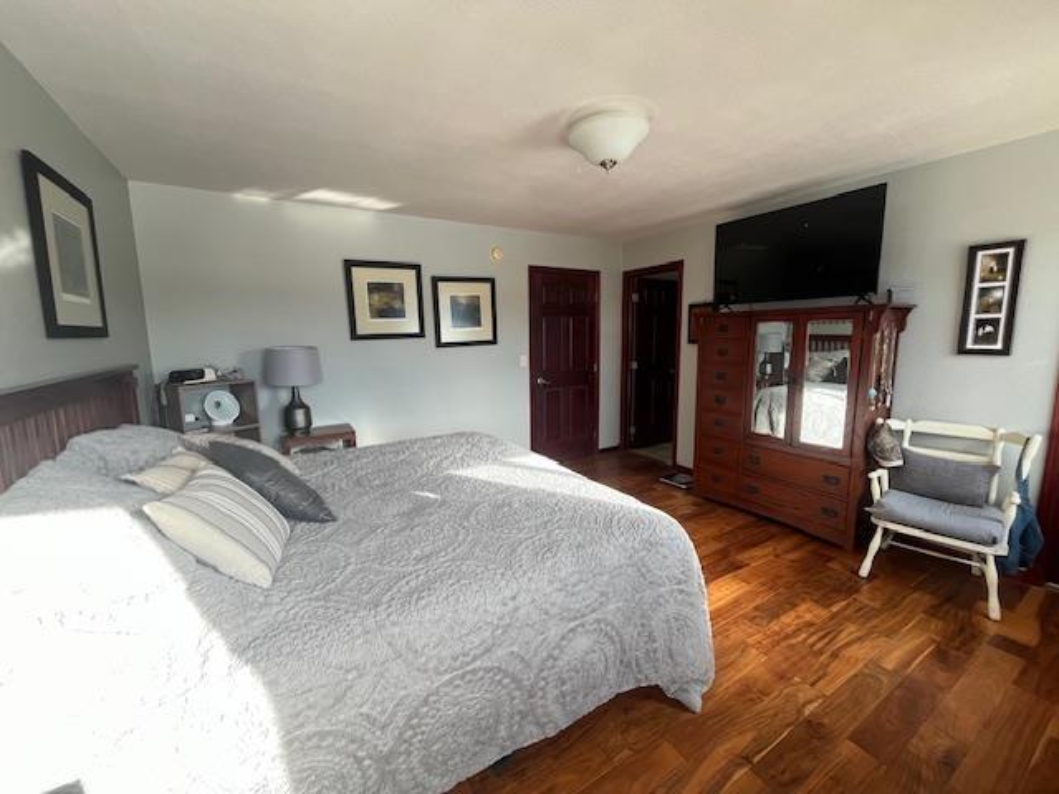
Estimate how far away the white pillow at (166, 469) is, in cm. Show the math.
Edges: (122, 479), (210, 463)
True span ≈ 29.0 cm
Span in pixels = sqrt((210 - 122)^2 + (479 - 463)^2) = 89 px
Focal length ≈ 450 px
Depth = focal length * true span / span in pixels = 450 * 29.0 / 89 = 146.6 cm
